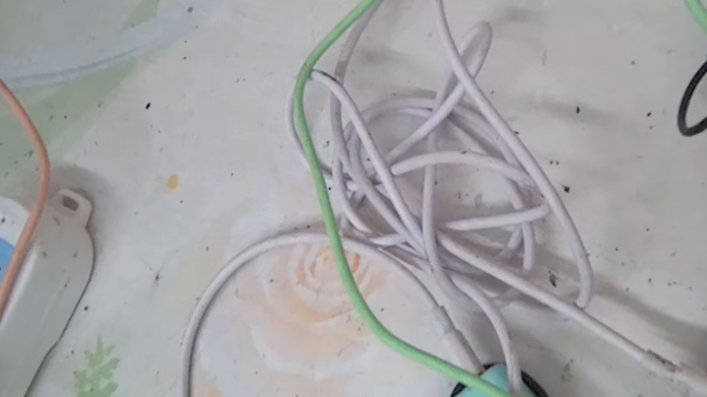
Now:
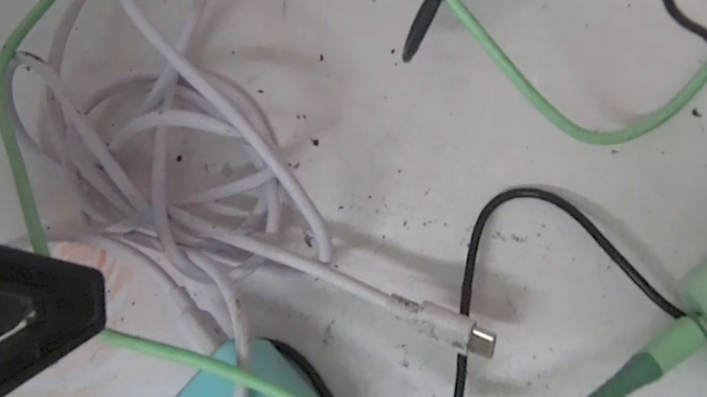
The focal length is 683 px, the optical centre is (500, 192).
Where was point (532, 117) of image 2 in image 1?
out of view
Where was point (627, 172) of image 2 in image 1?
out of view
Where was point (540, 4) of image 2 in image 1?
out of view
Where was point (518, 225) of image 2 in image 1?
out of view
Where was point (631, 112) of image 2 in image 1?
out of view
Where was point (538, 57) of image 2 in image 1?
out of view
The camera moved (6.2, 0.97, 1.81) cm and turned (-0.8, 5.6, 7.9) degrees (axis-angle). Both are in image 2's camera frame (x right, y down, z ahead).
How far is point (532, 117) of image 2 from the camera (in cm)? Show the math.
Same point in image 1: out of view, so can't triangulate
Estimated depth: about 21.9 cm
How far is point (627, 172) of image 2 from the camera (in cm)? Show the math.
Same point in image 1: out of view, so can't triangulate
Estimated depth: about 20.9 cm
